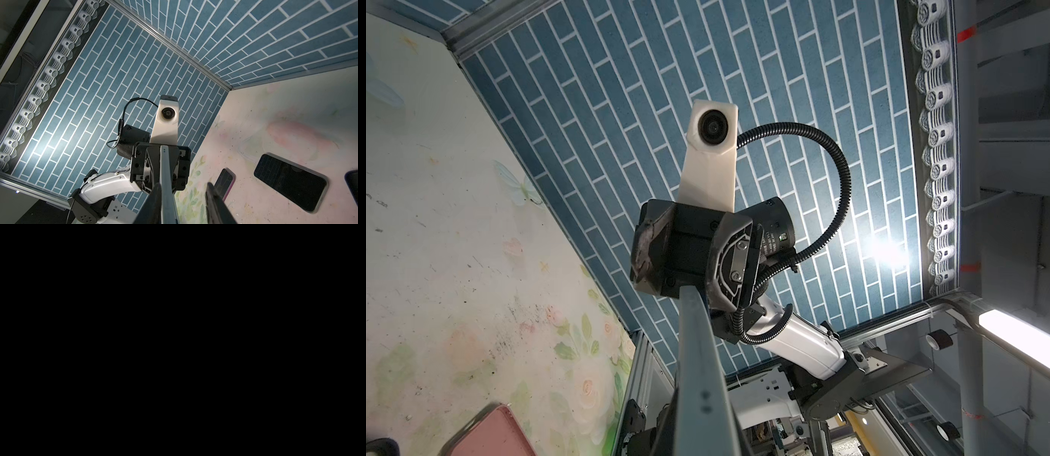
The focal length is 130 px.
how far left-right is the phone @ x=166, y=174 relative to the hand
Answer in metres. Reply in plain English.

The left-right offset of the phone @ x=166, y=174 with respect to the end effector is 0.013 metres left.

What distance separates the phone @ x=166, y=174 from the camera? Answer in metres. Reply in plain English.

The phone @ x=166, y=174 appears at a camera distance of 0.119 metres.

